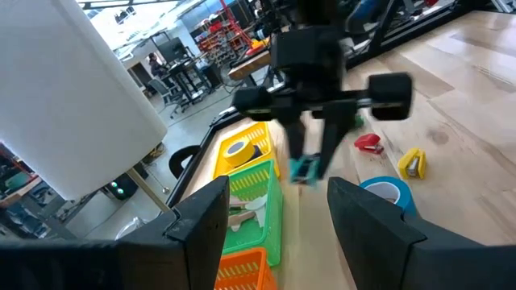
The yellow basket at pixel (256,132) lies ahead of the gripper tips, along the gripper axis, by 43.3 centimeters.
Along where the gripper points, the separation between its tips and the blue tape roll at pixel (380,184) is 16.2 centimeters.
The gap from the gripper tips to the yellow stapler is around 25.8 centimeters.
